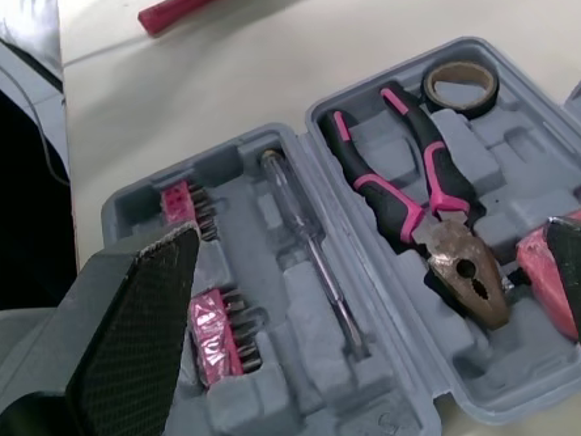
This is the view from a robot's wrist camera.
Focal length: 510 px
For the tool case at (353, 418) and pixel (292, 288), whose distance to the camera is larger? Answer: Pixel (292, 288), I'd say.
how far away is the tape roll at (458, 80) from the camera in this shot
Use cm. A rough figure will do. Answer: Approximately 30cm.
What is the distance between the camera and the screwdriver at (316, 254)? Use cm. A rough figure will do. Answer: The camera is 25cm from the screwdriver at (316, 254).
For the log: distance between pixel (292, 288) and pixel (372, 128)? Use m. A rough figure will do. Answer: Around 0.11m.
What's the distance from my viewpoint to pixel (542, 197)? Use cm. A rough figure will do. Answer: The depth is 23cm.
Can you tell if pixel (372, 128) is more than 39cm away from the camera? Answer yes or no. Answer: No.
